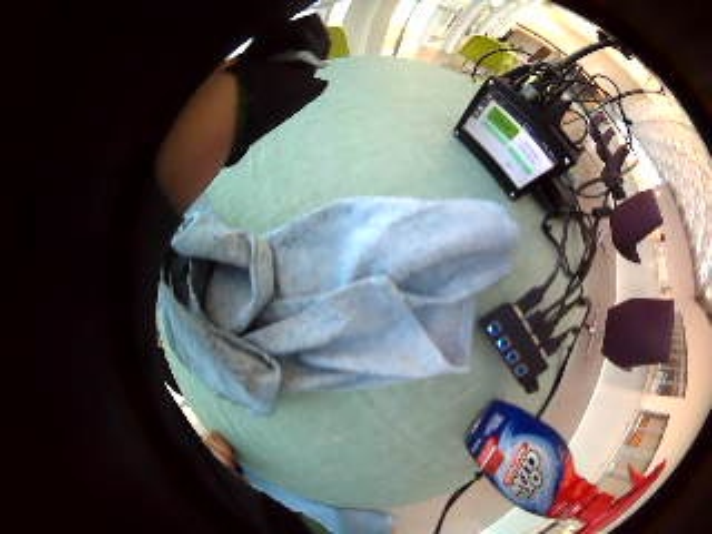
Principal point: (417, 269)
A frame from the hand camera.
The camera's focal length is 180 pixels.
Depth of pixel (419, 290) from the viewer?
Answer:
~148 millimeters
Depth of pixel (441, 261) from the viewer?
Answer:
~141 millimeters
Depth of pixel (305, 290) from the viewer?
Answer:
~127 millimeters
Depth of pixel (374, 299) from the viewer?
Answer:
~130 millimeters
Depth of pixel (283, 172) from the viewer?
Answer:
~142 millimeters
